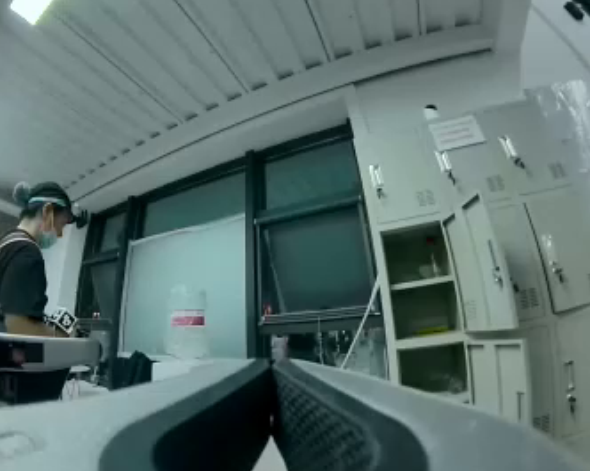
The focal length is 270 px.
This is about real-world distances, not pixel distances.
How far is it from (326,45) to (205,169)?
65.33 inches

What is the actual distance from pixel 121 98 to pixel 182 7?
41.15 inches

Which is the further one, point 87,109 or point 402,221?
point 87,109

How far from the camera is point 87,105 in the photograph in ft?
6.182

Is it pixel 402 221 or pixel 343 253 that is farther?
pixel 343 253

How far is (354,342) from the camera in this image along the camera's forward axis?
1386 mm

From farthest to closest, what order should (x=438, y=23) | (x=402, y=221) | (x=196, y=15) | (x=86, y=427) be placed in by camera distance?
(x=438, y=23) > (x=196, y=15) > (x=402, y=221) > (x=86, y=427)

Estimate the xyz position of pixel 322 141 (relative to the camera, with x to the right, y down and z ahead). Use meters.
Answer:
(0.251, -0.831, 2.288)

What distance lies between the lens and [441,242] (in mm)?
1197

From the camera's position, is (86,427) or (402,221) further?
(402,221)

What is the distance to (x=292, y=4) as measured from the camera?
143.6 centimetres

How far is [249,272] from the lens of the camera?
2.014 meters

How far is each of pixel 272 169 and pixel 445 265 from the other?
1.764 metres

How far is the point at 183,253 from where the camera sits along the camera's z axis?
7.986 ft

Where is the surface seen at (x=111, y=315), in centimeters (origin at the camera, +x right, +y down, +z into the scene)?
(-207.7, 94.1, 261.1)

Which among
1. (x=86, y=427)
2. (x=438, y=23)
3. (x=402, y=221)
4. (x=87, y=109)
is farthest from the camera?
(x=87, y=109)

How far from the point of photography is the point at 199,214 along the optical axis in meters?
2.574

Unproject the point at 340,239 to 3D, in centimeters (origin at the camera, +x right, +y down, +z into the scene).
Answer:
(33.6, 2.7, 198.0)

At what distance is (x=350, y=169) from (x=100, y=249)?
332.2cm

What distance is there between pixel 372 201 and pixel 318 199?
90.7 cm

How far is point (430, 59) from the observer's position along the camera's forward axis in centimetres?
168.6

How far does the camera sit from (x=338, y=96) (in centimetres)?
191.6

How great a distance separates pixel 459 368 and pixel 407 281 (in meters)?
0.467
